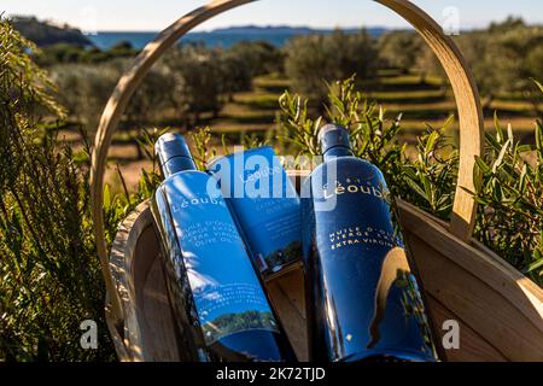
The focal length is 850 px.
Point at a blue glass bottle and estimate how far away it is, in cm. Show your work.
Position in the image: (357, 264)
Opposite edges: (326, 127), (379, 358)
Size in the image = sqrt((379 - 326)^2 + (358 - 127)^2) = 237 px
Actual size ≈ 24.5 cm
Depth = focal length * actual size / size in the image = 850 * 24.5 / 237 = 87.9 cm
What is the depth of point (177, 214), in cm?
88.5
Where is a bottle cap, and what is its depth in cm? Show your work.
Position in the image: (174, 155)
Opposite edges: (164, 134), (182, 170)
Size in the image = sqrt((182 - 164)^2 + (170 - 134)^2) = 40 px
Actual size ≈ 4.3 cm
Depth = focal length * actual size / size in the image = 850 * 4.3 / 40 = 91.4 cm
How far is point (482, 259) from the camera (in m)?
0.891
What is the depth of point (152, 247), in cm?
90.7
